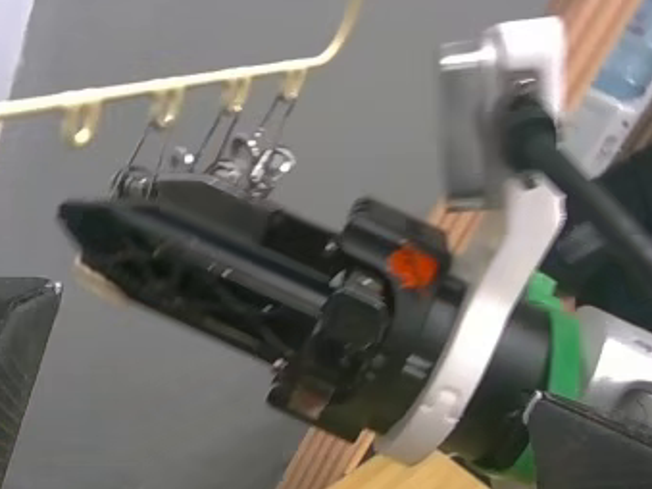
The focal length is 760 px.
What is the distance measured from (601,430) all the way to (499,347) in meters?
0.102

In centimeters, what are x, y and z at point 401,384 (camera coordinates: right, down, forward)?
(1.9, 3.5, 19.3)

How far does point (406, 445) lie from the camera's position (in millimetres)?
200

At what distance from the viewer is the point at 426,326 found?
192 mm

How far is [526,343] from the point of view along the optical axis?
0.658 feet

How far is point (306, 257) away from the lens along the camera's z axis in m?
0.192

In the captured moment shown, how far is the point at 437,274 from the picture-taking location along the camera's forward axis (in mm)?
197

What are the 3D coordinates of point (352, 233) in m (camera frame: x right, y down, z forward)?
(0.006, -0.002, 0.194)

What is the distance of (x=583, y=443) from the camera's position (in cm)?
9.8

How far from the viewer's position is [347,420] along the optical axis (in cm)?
19.9

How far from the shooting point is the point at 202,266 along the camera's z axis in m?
0.183

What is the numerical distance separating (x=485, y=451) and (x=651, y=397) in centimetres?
4.4

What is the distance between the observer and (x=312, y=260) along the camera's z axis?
192 millimetres

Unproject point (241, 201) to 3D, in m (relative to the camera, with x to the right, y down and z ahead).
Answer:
(-0.022, -0.011, 0.199)

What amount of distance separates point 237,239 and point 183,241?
0.045 feet

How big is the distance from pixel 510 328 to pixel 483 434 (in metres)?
0.029
